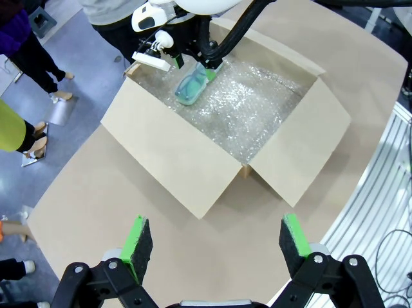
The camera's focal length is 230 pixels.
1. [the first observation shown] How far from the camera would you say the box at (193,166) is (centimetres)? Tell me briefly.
Roughly 43.2 cm.
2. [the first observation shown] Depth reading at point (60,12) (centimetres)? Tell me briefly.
Somewhere near 251.0 cm.
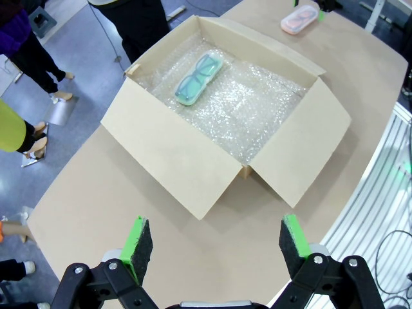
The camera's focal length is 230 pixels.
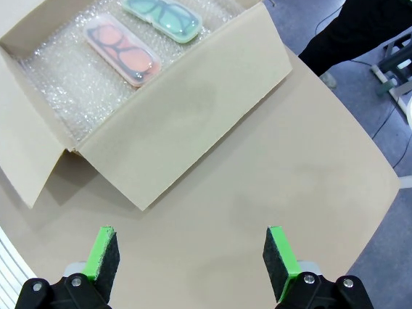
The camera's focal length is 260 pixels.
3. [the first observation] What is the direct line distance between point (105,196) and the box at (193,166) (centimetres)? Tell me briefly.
I'd say 24.9 cm.
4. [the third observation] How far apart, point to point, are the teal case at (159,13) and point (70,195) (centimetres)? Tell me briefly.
Best guess: 33.6 cm.
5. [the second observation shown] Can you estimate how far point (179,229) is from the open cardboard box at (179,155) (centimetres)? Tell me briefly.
roughly 16.0 cm
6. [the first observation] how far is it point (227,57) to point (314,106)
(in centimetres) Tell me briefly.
28.9 cm
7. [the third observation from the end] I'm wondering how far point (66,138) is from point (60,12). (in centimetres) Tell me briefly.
238.3 cm
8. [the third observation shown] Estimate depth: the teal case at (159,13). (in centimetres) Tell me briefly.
Around 40.4 cm.
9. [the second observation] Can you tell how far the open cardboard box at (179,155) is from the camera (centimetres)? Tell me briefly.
The depth is 44.3 cm.
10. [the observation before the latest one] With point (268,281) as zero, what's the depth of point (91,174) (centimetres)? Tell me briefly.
About 12.9 cm further away.
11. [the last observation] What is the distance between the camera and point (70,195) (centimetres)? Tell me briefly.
Roughly 36.7 cm from the viewpoint.
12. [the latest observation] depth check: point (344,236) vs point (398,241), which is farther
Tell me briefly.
Point (398,241) sits farther back.
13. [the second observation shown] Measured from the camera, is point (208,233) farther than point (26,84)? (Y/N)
N
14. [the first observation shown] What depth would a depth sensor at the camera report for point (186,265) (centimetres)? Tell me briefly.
The camera is 44.9 cm from point (186,265).
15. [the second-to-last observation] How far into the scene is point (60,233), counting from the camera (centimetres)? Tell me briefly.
It's 50.5 cm away.
